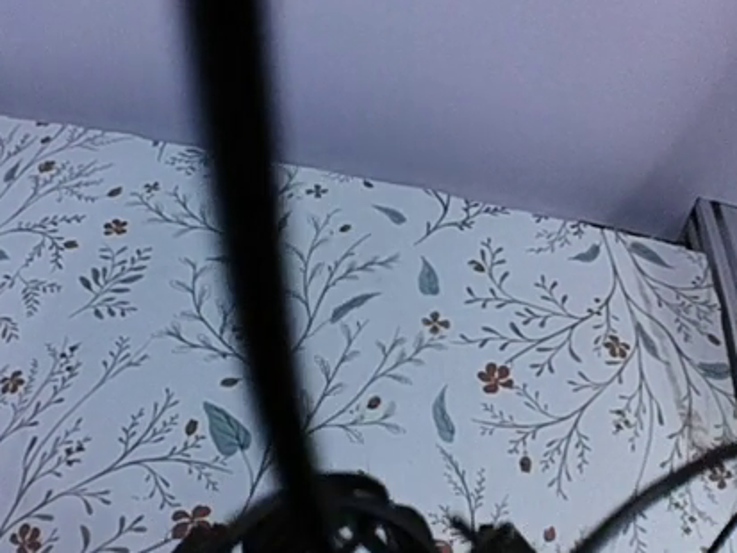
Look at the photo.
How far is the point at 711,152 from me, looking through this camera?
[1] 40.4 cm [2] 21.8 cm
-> [1] 40.4 cm
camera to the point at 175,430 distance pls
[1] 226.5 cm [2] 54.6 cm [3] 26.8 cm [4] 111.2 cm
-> [3] 26.8 cm
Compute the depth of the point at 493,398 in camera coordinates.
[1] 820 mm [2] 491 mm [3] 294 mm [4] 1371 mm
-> [3] 294 mm
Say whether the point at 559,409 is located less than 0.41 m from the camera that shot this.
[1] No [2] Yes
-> [2] Yes
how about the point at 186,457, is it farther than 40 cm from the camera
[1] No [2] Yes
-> [1] No
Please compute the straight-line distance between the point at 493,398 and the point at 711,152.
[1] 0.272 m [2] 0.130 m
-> [1] 0.272 m
